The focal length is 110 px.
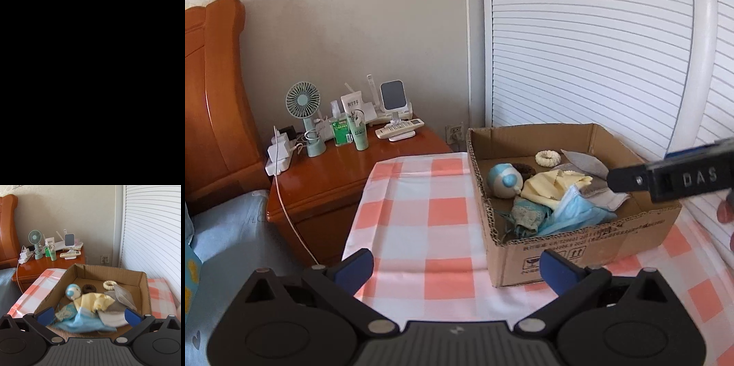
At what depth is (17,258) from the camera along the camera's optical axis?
690 mm

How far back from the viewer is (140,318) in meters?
0.091

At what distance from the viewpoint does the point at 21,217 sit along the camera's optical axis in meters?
0.701

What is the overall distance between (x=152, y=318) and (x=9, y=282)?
77.2 cm

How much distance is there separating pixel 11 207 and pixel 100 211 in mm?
709

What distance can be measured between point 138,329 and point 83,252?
0.760 meters

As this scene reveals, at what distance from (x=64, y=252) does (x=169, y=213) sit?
0.711m

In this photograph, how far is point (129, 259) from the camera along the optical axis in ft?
2.677

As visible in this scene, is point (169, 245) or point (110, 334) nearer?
point (110, 334)

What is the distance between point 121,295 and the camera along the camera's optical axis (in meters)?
0.268

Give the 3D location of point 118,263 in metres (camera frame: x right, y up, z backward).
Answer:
(0.275, 0.118, -1.067)

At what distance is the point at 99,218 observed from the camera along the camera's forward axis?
82.1 cm

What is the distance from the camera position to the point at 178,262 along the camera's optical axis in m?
0.318

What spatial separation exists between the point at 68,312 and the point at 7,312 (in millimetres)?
512

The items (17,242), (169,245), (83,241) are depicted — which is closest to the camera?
(169,245)

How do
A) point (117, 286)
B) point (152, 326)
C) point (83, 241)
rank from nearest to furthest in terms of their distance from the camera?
1. point (152, 326)
2. point (117, 286)
3. point (83, 241)

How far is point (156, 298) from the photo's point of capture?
32.9cm

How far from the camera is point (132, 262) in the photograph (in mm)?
762

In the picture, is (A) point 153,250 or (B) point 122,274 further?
(A) point 153,250

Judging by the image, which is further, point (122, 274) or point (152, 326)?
point (122, 274)

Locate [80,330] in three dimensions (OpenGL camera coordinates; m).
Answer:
(-0.020, -0.109, -0.198)

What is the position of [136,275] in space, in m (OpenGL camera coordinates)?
(0.157, 0.002, -0.350)

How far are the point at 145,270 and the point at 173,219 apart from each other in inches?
13.85
